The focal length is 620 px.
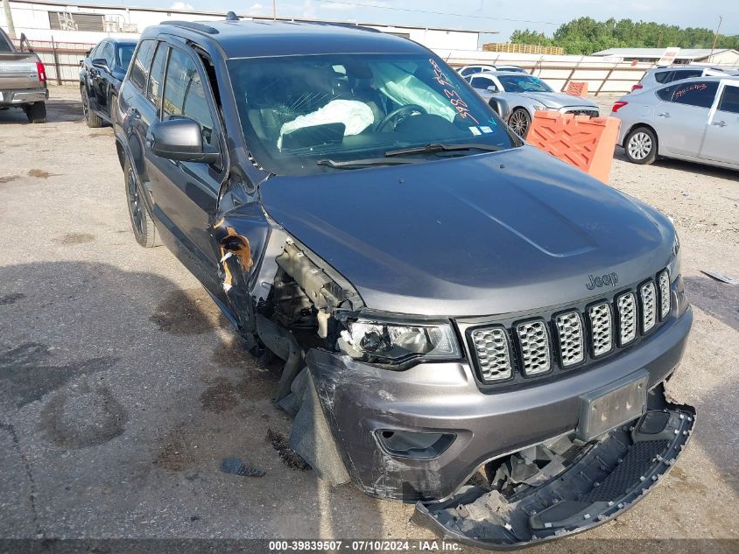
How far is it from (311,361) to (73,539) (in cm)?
121

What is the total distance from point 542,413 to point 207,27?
11.1 feet

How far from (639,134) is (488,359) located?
10.5 metres

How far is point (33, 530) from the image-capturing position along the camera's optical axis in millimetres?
2534

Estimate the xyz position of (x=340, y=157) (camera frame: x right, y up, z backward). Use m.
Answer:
(-0.15, 0.63, -3.23)

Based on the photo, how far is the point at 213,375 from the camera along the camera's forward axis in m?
3.76

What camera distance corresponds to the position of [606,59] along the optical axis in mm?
42544

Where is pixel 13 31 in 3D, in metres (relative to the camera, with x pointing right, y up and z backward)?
(-13.32, 9.17, -23.16)

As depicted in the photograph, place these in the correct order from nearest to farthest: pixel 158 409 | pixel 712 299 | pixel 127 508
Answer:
pixel 127 508, pixel 158 409, pixel 712 299

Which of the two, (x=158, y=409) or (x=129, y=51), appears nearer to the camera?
(x=158, y=409)

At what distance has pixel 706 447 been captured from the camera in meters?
3.23

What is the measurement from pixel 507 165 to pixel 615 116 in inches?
388

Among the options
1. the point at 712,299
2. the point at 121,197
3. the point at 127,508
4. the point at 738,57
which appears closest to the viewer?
the point at 127,508

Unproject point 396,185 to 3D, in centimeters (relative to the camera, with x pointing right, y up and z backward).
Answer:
(13, 43, -294)

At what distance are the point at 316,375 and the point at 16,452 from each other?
1.71 m

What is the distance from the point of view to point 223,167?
10.8ft

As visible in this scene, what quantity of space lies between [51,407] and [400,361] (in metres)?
2.22

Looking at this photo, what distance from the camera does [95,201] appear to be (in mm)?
7451

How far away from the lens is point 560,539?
2254mm

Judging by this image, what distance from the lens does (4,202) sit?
7286 mm

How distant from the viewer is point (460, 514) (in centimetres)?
231

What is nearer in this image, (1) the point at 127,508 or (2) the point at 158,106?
(1) the point at 127,508

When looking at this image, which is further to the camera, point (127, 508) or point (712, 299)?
point (712, 299)
